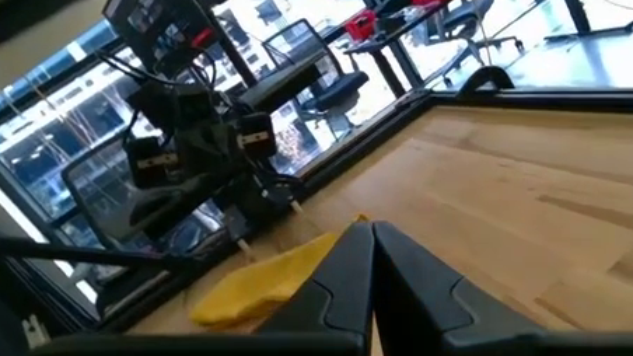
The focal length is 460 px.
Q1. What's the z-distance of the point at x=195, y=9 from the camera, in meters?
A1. About 1.268 meters

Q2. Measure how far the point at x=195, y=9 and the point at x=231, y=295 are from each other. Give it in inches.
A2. About 37.4 inches

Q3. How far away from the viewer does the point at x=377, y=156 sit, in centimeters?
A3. About 77.3 centimeters

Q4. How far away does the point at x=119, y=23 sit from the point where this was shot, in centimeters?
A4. About 145.6 centimeters

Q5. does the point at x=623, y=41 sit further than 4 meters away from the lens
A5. No

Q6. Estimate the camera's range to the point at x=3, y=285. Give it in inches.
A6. About 27.2 inches

